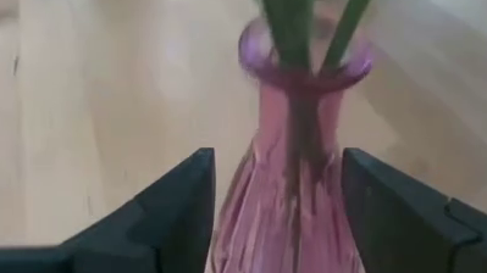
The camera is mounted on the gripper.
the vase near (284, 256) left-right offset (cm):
right: 0.3
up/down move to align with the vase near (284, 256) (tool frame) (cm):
down: 4.8
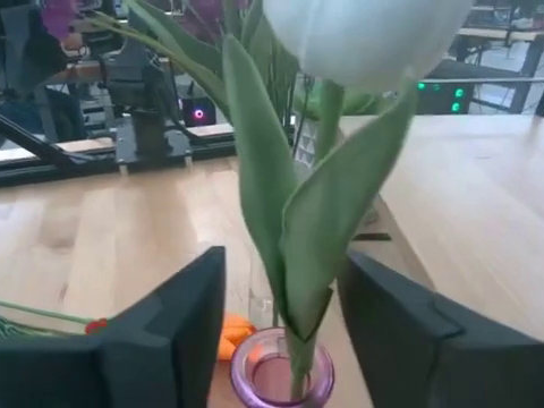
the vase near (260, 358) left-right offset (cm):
left: 0.7
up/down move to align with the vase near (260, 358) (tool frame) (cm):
down: 3.8
